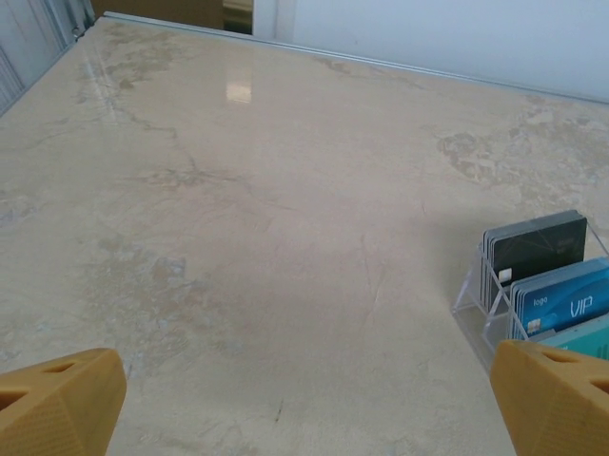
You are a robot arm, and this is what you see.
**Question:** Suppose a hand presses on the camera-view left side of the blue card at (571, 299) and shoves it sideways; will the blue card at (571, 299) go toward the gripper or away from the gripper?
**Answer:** away from the gripper

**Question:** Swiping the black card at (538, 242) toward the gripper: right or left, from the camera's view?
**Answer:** left

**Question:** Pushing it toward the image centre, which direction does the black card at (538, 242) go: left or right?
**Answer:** left

